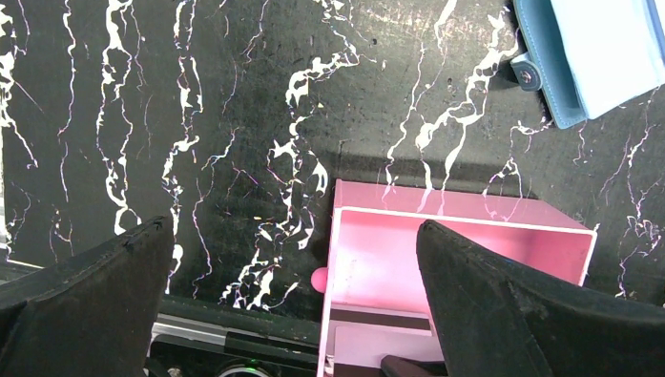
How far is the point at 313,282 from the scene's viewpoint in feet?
1.190

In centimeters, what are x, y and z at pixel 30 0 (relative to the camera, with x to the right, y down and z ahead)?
(-23.8, -14.8, 29.9)

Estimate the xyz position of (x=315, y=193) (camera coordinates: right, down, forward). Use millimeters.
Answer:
(-15, 4, 343)

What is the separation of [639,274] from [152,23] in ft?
1.457

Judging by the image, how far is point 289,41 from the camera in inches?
12.14

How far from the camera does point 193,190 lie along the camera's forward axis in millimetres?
344

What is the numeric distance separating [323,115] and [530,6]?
164 mm

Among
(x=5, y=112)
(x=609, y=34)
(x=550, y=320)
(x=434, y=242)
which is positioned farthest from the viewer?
(x=5, y=112)

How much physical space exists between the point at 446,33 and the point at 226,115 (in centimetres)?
17.9

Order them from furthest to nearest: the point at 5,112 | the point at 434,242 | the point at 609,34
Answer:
the point at 5,112 → the point at 609,34 → the point at 434,242

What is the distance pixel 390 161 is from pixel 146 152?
0.203m

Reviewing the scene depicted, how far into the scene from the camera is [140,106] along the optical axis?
323 mm

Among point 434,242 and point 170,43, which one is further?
point 170,43

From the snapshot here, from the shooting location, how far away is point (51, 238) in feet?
1.176

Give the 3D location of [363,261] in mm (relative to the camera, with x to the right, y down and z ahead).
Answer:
(25, 62, 356)

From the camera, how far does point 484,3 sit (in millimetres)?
301

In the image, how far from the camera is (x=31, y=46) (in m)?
0.310

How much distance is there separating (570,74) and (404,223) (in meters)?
0.162

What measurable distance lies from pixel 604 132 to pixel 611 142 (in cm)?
1.0

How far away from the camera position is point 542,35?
298mm

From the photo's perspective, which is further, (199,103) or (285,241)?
(285,241)

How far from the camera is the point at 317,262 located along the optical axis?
0.362m

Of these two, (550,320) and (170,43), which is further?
(170,43)
